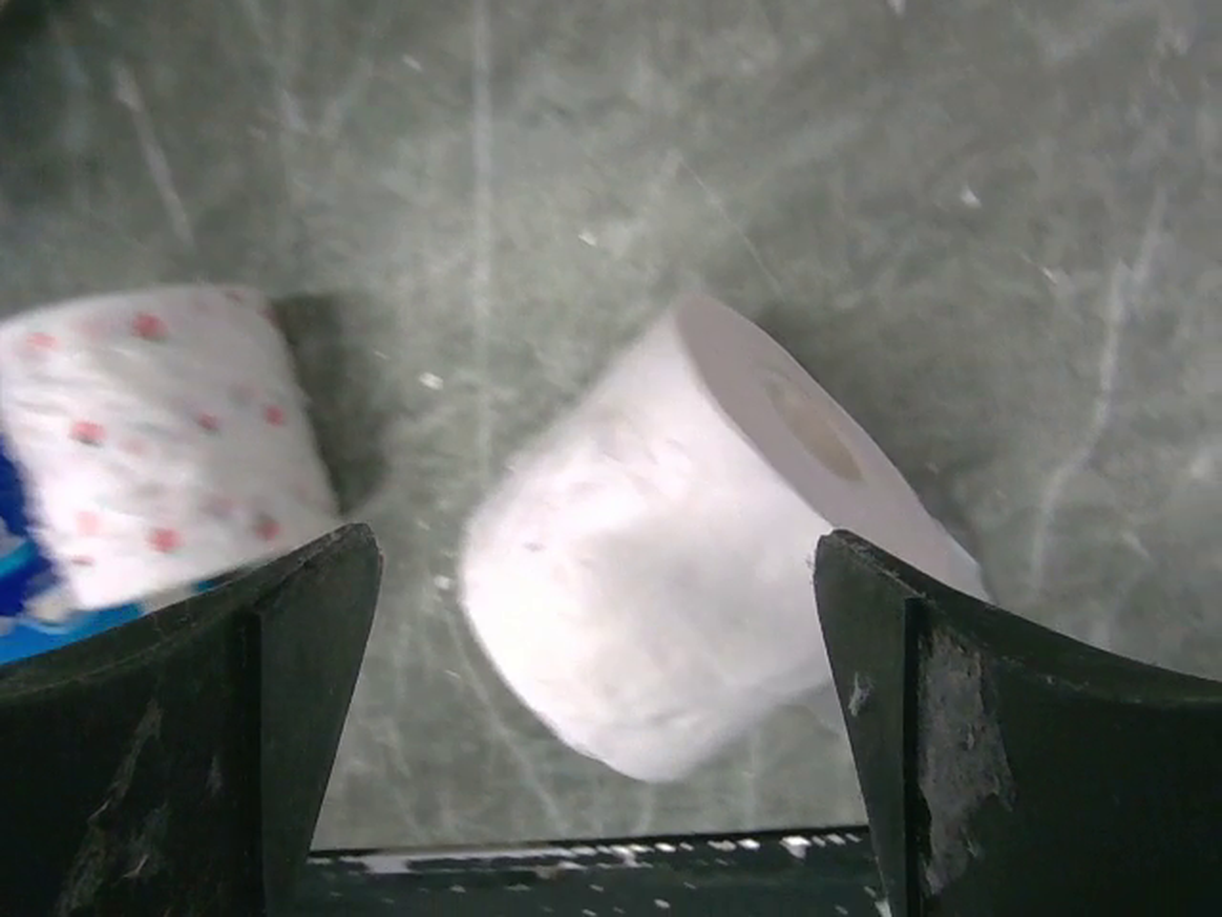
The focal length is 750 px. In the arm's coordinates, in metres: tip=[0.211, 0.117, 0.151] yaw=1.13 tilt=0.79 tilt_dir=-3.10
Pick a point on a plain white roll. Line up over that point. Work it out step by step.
Plain white roll: at (638, 597)
Where the gripper would land: (670, 499)
Error right in the image ≈ -0.008 m
Error up in the image ≈ -0.026 m
Image right, in the arm's axes = (cos(yaw), sin(yaw)) = (cos(1.13), sin(1.13)) = (0.427, 0.904)
Image up, in the arm's axes = (-sin(yaw), cos(yaw)) = (-0.904, 0.427)
Move = error right * image right + error up * image up = -0.008 * (0.427, 0.904) + (-0.026) * (-0.904, 0.427) = (0.020, -0.018) m
Goal = tip + move = (0.211, 0.117) + (0.020, -0.018) = (0.231, 0.099) m
Length of the move = sqrt(0.020^2 + (-0.018)^2) = 0.027 m
Lined up already (within 0.02 m)? 0.027 >= 0.02, so no
